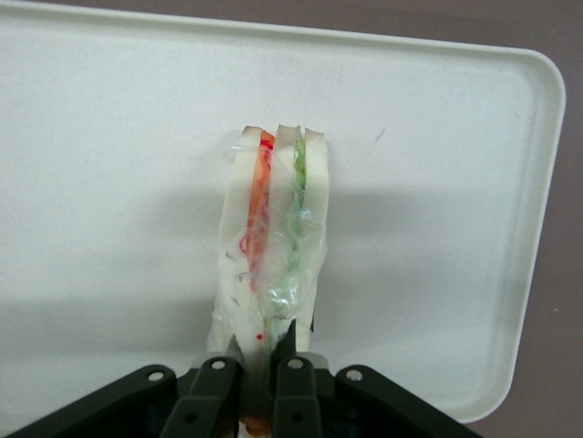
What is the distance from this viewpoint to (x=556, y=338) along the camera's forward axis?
0.271 metres

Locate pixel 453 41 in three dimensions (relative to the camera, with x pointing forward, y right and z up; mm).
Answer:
(215, 98, 112)

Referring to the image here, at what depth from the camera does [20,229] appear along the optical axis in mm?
207

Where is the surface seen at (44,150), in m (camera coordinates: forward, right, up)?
(0.200, -0.142, 0.042)

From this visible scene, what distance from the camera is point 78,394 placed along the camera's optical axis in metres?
0.232

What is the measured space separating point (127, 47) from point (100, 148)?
5.8 cm

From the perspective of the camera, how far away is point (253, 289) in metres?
0.140

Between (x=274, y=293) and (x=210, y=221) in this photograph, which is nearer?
(x=274, y=293)

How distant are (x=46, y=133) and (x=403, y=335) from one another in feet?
0.852

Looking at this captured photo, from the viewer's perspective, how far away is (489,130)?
23.0cm

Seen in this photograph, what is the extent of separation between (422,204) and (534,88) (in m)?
0.103

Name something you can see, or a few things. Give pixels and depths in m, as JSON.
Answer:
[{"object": "sandwich", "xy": [271, 240], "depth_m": 0.146}, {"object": "cream tray", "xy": [109, 137], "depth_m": 0.203}]

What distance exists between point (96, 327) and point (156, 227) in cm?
7.7

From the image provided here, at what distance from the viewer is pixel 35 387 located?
0.746ft

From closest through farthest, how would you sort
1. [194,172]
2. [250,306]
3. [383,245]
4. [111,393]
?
[111,393] < [250,306] < [194,172] < [383,245]

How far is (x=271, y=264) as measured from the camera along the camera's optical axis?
14.3cm

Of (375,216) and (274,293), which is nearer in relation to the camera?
(274,293)

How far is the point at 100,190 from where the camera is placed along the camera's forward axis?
208 millimetres
